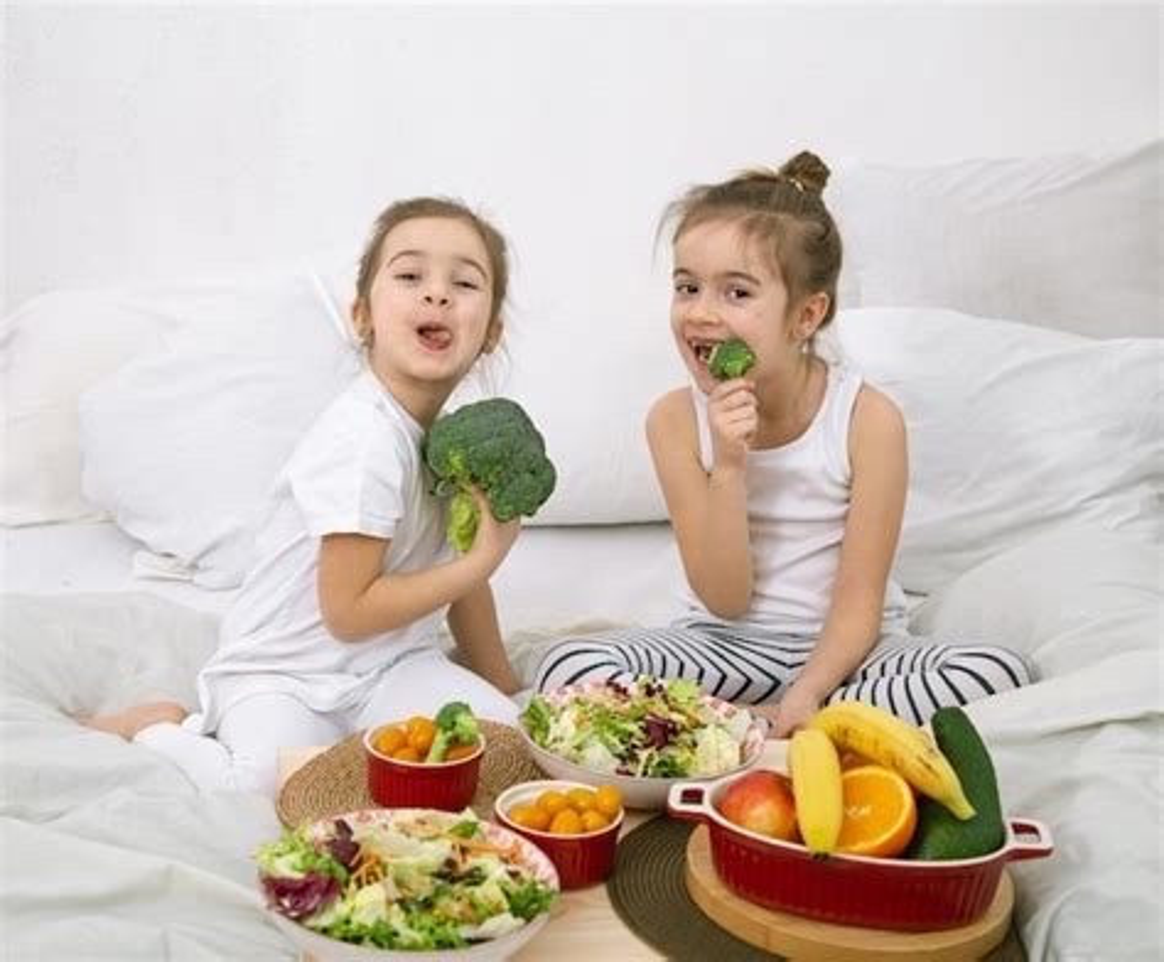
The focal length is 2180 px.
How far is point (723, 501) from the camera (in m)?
2.55
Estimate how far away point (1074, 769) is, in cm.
204.4
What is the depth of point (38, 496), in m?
3.14
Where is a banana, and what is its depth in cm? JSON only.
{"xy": [895, 749], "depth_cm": 182.5}
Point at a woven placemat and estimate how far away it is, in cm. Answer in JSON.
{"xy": [352, 779], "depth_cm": 209.6}
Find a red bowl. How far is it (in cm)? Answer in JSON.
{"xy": [850, 874], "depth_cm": 178.2}
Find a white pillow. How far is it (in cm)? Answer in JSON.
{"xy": [212, 423], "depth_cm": 306.1}
